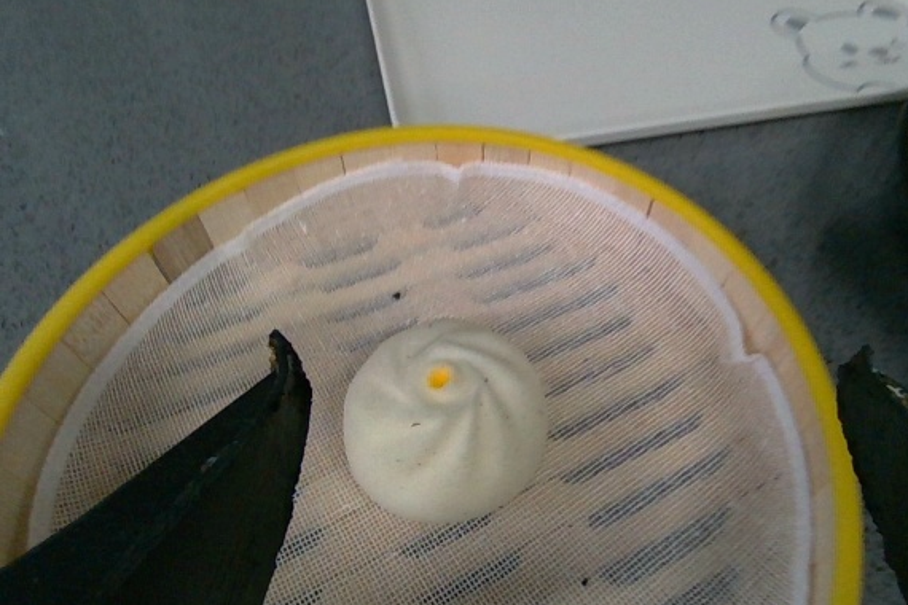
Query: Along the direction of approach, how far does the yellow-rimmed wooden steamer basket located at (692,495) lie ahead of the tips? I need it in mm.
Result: 43
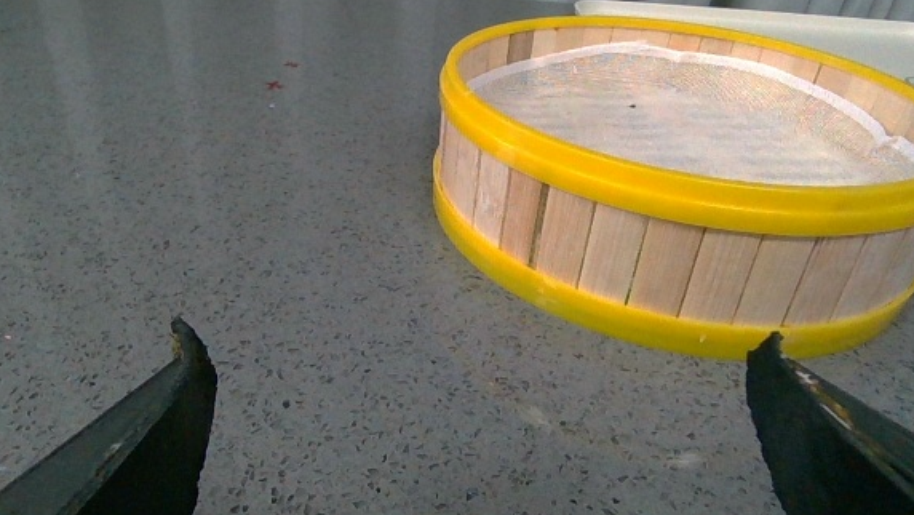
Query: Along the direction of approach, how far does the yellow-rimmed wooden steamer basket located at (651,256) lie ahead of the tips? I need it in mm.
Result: 99
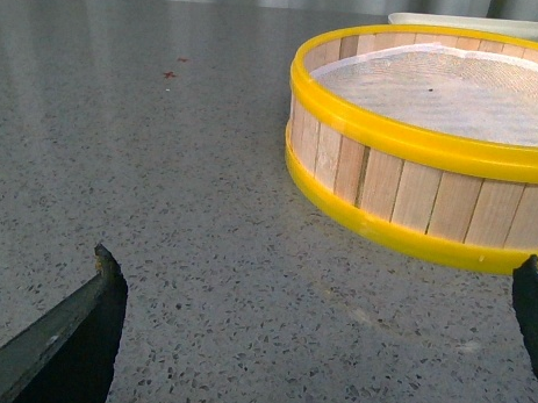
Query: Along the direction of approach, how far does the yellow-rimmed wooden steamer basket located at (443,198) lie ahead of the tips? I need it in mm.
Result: 99
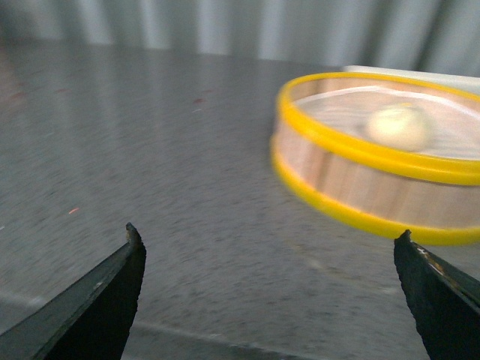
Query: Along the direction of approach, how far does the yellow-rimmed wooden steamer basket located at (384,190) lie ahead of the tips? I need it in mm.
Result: 91
